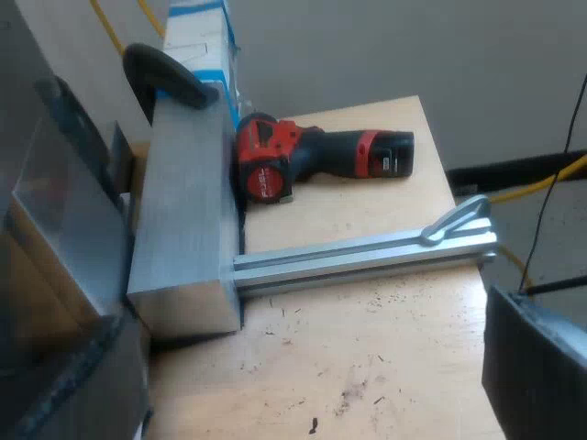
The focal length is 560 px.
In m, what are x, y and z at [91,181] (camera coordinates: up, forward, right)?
(0.038, 0.439, -0.164)

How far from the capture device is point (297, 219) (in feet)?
1.934

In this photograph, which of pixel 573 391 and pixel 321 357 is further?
pixel 321 357

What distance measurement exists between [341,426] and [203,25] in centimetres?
53.0

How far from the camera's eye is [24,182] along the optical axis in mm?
344

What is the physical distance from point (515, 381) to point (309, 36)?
112.0 cm

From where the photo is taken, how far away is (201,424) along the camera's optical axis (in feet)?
1.497

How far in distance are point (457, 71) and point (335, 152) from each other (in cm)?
73.8

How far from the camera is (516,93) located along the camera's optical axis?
1.274m

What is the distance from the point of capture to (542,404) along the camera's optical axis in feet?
0.287

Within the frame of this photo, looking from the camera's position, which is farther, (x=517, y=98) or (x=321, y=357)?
(x=517, y=98)

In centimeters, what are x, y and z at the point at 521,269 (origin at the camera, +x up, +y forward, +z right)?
(-10.1, 142.6, 55.5)

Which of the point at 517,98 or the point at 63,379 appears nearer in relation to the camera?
the point at 63,379

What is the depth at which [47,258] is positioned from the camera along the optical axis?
0.367 m

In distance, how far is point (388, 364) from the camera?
18.35 inches

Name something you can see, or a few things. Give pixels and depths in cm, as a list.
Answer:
- block (183, 211): 50.6 cm
- counter (385, 348): 47.6 cm

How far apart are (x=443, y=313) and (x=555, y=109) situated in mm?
1012

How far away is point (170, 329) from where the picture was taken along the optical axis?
0.493 metres
